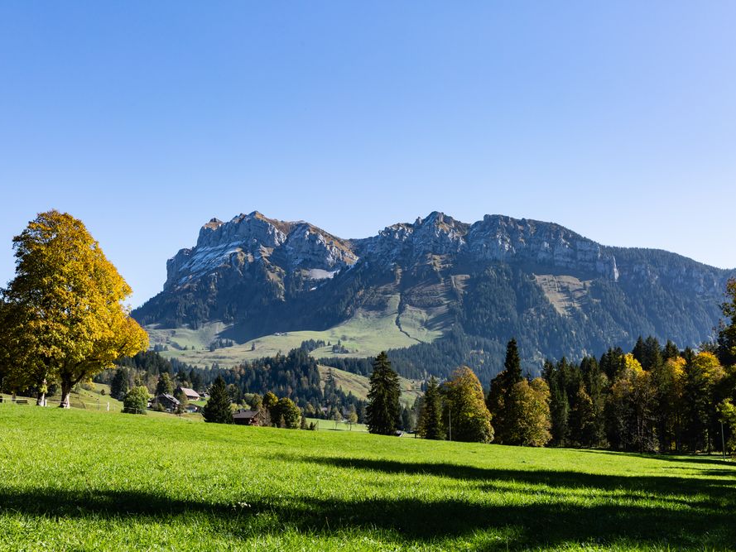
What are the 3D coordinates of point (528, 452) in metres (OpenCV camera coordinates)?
(13.89, 15.24, 45.70)

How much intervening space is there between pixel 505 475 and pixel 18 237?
138 ft

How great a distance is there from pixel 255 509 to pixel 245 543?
99.8 inches

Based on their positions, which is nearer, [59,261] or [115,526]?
[115,526]

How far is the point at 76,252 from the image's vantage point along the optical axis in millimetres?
44982

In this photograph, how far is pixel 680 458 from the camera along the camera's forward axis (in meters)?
61.3

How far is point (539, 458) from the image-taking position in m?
36.9

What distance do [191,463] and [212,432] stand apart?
71.9ft

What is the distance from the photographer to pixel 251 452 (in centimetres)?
2308

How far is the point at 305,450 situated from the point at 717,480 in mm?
20860

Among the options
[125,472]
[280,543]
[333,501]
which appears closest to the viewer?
[280,543]

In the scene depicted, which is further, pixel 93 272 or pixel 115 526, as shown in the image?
pixel 93 272

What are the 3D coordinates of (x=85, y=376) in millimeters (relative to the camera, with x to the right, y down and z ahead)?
(-24987, 8882, 47843)

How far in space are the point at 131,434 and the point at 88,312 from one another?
19.1 metres

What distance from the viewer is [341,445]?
3730 cm

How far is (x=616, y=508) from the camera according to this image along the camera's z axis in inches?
511

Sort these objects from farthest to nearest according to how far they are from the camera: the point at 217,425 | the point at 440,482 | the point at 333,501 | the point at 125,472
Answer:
the point at 217,425 → the point at 440,482 → the point at 125,472 → the point at 333,501

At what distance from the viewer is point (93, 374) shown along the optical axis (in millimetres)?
47637

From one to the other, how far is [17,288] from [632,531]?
47.0 metres

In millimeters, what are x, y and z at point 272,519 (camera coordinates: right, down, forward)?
(-1613, 4137, 9096)

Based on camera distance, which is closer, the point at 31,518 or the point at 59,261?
the point at 31,518

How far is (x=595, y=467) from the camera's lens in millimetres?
31302

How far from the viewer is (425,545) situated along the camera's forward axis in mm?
7996
